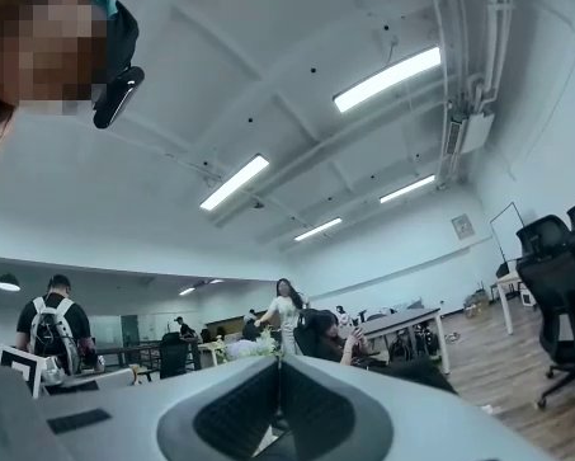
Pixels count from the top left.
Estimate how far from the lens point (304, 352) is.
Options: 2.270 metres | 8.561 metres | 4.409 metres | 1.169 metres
1.169 metres

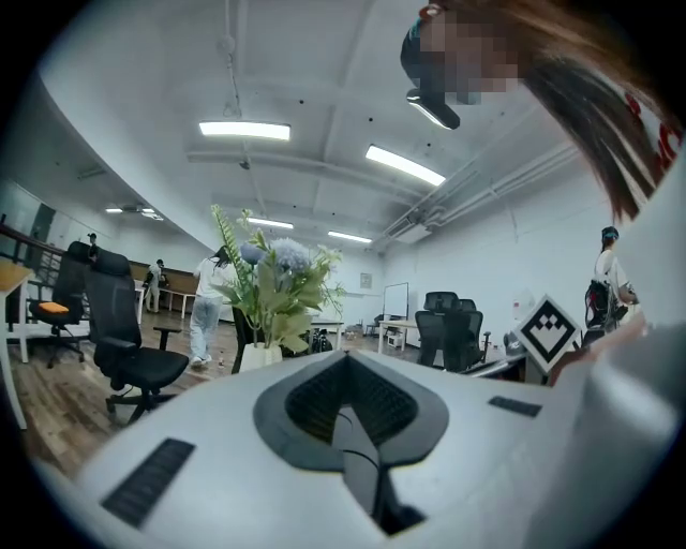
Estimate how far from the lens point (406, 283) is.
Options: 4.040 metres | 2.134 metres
4.040 metres

